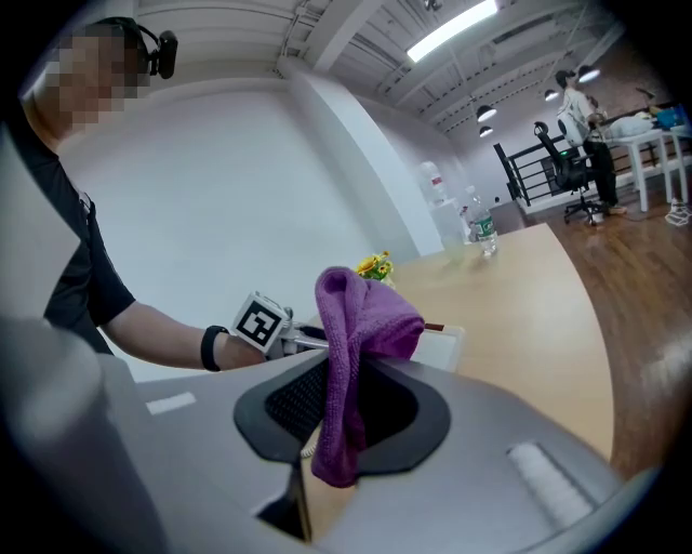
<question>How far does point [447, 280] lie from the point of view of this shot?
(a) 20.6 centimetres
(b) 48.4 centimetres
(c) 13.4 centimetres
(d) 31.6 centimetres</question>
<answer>b</answer>
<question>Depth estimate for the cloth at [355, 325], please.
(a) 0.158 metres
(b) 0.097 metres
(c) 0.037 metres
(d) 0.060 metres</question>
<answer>b</answer>
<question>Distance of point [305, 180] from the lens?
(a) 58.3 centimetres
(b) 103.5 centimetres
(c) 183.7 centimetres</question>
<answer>b</answer>
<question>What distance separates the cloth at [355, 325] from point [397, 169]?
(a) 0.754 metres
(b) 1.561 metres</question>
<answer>b</answer>
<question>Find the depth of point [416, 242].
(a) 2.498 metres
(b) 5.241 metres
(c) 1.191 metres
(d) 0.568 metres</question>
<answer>c</answer>
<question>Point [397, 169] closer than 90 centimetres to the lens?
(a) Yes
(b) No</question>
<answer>b</answer>
